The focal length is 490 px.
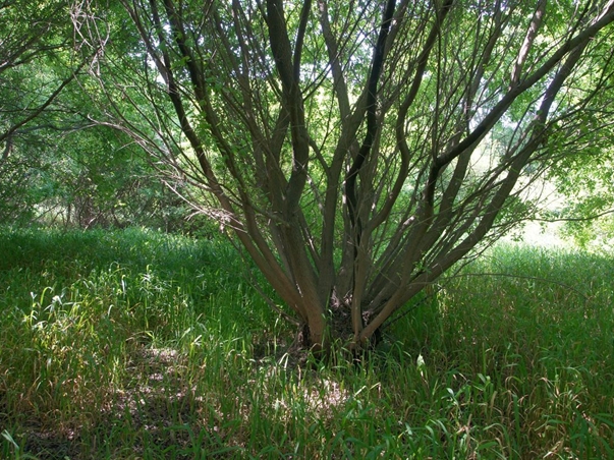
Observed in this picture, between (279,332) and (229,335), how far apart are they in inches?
25.3

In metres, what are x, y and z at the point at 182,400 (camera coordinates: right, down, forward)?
(-0.75, 1.03, 3.01)

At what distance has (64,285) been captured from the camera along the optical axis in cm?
460

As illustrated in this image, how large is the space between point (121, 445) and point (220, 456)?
52cm

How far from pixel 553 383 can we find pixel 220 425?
6.31 feet

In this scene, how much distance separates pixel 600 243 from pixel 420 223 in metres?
9.36

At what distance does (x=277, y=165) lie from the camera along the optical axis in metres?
3.22

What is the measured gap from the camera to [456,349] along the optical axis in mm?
3654

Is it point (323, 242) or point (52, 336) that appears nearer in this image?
point (52, 336)

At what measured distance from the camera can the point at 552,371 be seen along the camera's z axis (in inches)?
117

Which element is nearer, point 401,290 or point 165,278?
point 401,290

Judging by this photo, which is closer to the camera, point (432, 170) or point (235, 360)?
point (432, 170)

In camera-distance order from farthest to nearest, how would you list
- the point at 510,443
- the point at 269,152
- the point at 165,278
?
1. the point at 165,278
2. the point at 269,152
3. the point at 510,443

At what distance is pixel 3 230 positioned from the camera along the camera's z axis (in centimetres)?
736

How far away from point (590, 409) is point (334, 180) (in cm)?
214

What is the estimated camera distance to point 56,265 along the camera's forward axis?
5317mm

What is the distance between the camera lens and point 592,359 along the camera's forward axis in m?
3.03

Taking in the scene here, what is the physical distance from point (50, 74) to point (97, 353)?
31.1 feet

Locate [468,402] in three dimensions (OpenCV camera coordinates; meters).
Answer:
(0.88, 0.94, 2.67)

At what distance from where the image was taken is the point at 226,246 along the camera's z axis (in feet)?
21.8

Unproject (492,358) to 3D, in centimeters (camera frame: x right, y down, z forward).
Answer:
(126, 88, 334)

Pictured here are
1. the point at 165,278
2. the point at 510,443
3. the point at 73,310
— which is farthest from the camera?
the point at 165,278

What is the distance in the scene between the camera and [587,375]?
2.84 meters
